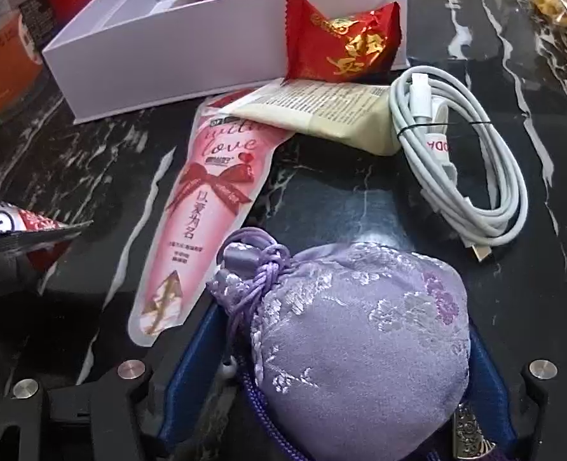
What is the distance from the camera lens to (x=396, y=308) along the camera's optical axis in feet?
0.292

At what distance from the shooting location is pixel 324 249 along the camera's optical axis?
107 mm

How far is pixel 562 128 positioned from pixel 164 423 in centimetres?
20.7

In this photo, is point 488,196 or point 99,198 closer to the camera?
point 488,196

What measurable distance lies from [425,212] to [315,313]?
3.05 inches

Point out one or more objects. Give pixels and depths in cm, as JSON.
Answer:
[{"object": "red candy packet", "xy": [342, 46], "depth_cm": 16.2}, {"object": "lilac embroidered sachet", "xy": [362, 351], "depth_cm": 8.5}]

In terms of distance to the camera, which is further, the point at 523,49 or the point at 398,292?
the point at 523,49

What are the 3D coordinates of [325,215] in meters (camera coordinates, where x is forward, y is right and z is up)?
(0.155, 0.017, 0.006)

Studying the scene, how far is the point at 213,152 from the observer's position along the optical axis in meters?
0.173

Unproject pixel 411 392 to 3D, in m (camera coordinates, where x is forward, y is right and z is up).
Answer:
(0.081, 0.028, -0.038)

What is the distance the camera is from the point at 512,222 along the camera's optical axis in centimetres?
13.1

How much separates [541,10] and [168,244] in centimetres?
30.9

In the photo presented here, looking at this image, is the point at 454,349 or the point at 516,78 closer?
the point at 454,349

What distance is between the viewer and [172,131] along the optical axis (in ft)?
0.685

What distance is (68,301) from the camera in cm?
15.3

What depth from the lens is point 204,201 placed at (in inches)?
6.20

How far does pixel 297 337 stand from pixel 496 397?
48 millimetres

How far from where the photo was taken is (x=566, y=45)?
200 mm
